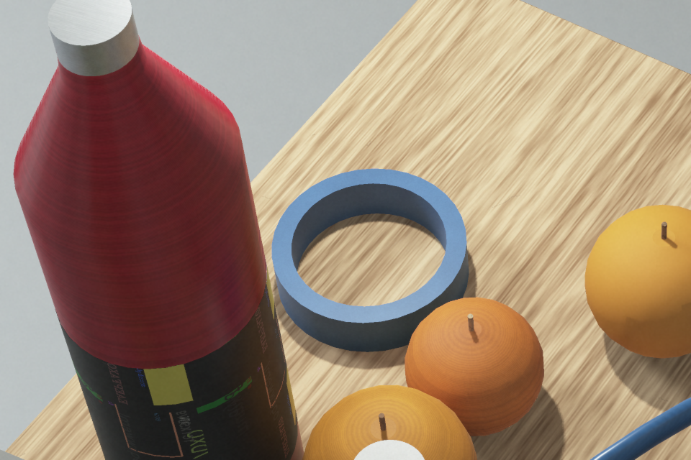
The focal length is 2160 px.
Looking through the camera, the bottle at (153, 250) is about 80cm away.
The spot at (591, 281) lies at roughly 100cm from the camera.
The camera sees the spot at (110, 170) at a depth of 78cm.
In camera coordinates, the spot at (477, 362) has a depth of 97cm.
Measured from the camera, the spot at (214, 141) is 81cm away.
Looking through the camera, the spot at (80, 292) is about 83cm away.
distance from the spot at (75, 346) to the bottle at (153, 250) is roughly 9cm
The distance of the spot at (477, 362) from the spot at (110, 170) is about 25cm.
